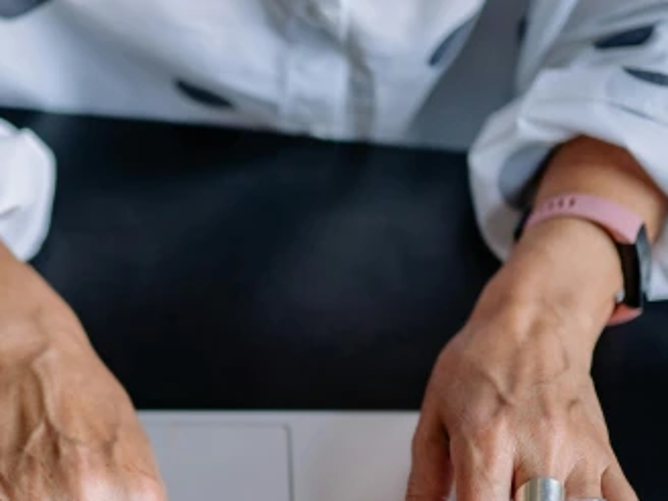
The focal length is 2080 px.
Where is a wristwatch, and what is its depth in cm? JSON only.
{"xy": [622, 239], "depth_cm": 92.4}
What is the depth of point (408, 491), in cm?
87.9
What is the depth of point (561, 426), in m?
0.87
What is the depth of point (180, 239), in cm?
97.7
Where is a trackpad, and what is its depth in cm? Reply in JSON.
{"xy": [229, 491], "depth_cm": 89.9}
